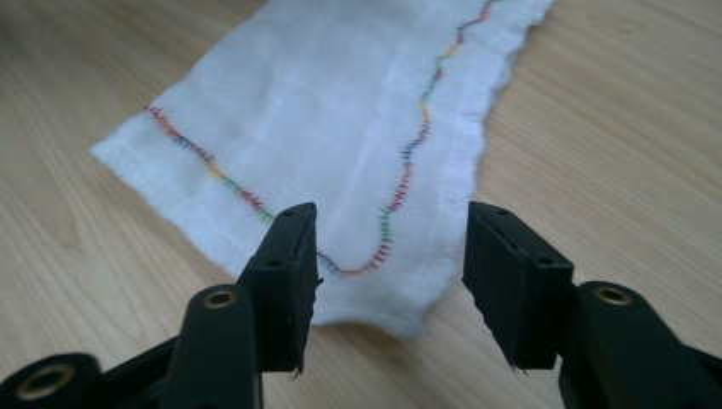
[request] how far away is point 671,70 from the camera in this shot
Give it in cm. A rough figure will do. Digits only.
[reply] 21
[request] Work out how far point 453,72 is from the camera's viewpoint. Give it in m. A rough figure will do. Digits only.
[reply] 0.20
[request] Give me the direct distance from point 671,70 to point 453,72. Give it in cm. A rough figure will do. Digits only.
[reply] 13
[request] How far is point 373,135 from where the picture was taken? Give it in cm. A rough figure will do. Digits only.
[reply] 18
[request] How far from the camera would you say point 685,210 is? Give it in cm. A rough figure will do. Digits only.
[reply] 17
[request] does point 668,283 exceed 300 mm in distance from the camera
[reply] no
